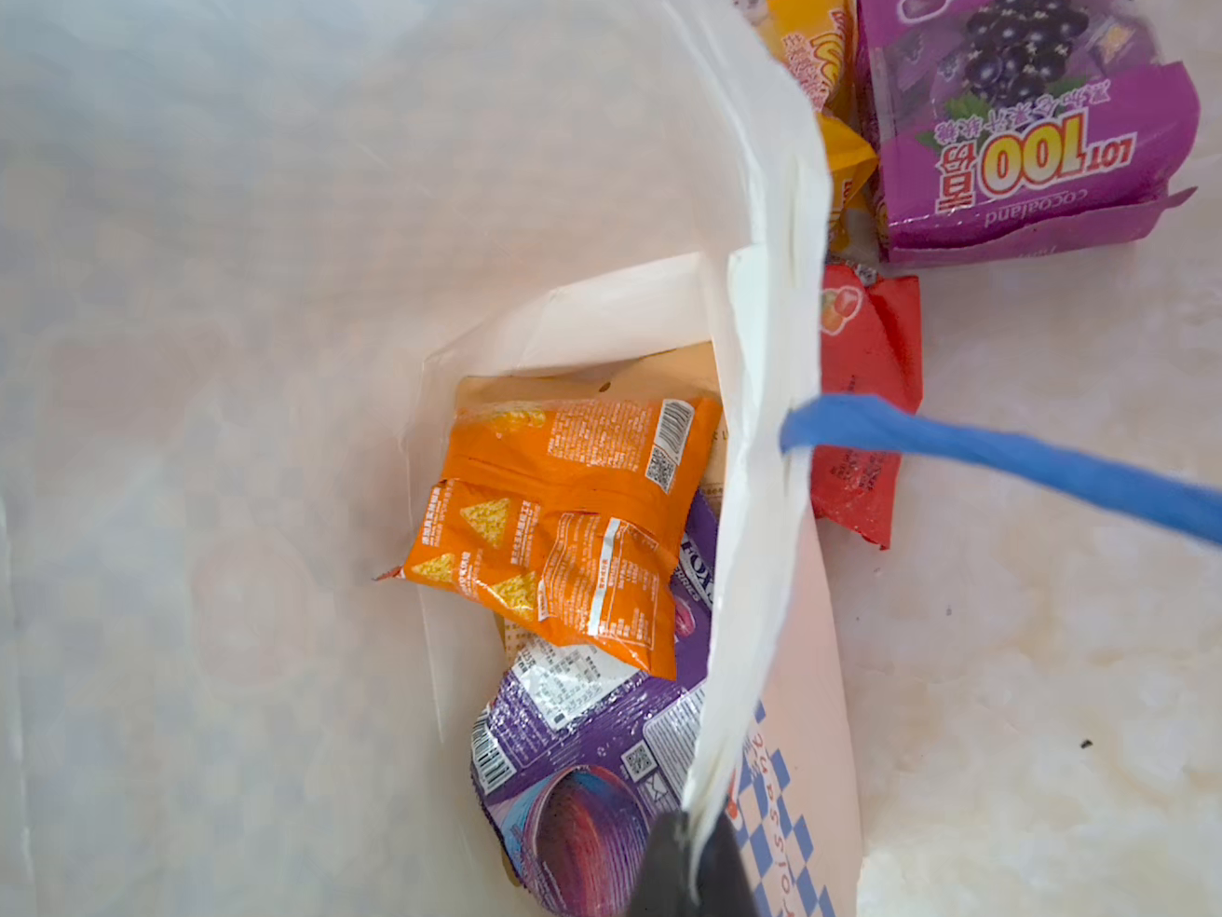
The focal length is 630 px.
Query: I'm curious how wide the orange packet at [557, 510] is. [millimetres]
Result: Best guess: 106mm.
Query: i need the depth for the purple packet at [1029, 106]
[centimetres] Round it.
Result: Looks like 29cm.
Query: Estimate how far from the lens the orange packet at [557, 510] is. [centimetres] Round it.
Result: 27cm.
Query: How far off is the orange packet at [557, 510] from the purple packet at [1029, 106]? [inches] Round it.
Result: I get 11in.
